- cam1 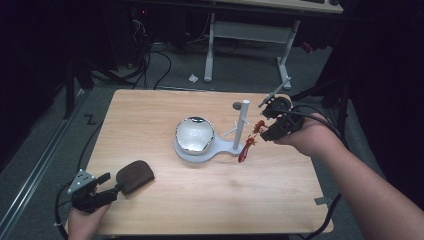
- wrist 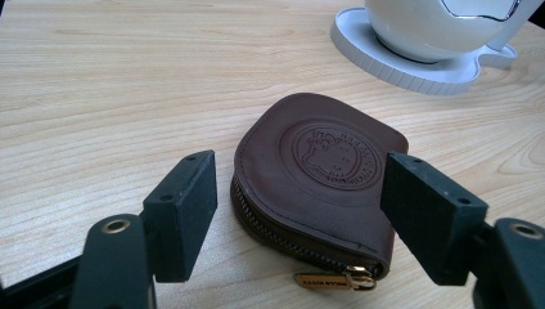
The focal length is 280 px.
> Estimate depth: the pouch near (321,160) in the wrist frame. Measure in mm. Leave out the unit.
145
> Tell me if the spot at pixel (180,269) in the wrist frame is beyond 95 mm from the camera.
No.
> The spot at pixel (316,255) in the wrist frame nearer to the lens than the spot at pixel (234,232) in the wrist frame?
Yes.
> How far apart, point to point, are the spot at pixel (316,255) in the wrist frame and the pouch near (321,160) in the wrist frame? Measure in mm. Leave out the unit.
48
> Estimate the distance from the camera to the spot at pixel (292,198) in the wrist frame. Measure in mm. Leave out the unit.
126
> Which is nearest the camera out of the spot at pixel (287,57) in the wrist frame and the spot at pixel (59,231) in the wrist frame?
spot at pixel (59,231) in the wrist frame
